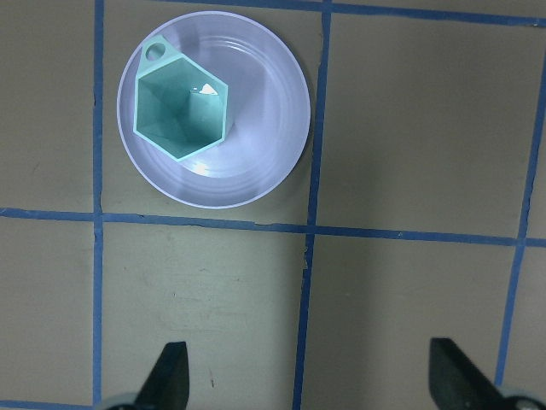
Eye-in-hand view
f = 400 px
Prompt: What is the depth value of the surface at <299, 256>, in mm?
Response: Looks like 457 millimeters.

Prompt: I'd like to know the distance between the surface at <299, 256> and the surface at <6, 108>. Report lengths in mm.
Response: My estimate is 365 millimeters.

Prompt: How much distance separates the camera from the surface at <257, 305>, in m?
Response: 0.466 meters, roughly.

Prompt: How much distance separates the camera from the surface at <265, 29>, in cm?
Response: Roughly 39.9 centimeters from the viewpoint.

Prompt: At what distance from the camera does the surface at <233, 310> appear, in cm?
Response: Maybe 46.7 centimeters.

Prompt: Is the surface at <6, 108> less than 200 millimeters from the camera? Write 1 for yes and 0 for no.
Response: 0

